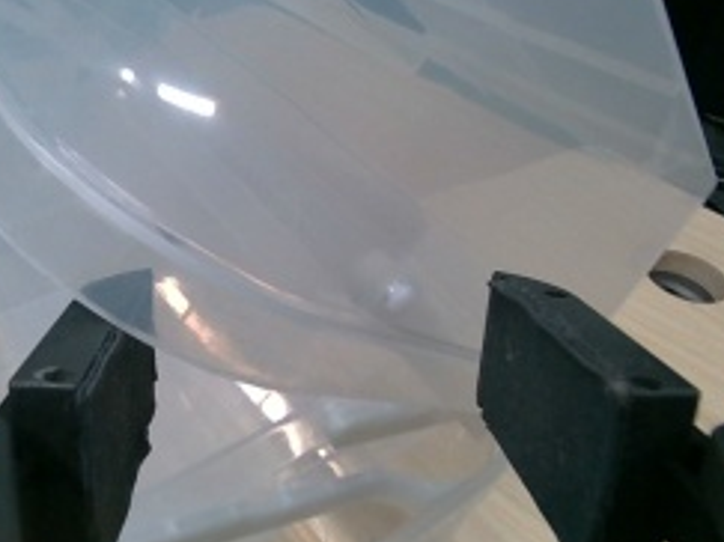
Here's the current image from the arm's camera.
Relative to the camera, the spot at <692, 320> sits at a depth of 41.6 centimeters.
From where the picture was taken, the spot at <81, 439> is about 6.9 centimeters away.
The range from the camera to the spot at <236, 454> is 30.1 centimeters.
